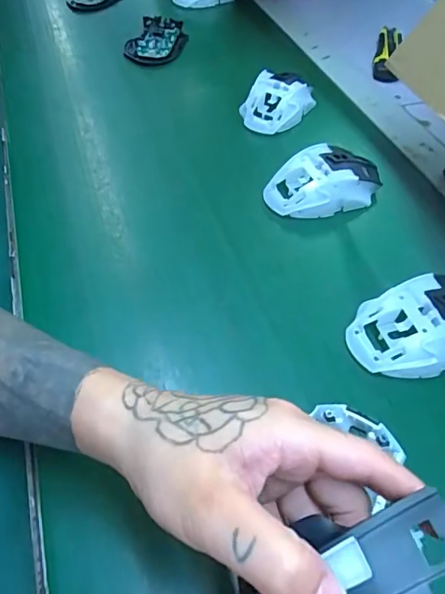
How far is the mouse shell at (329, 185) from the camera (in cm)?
44.9
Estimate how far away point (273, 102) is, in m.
0.522
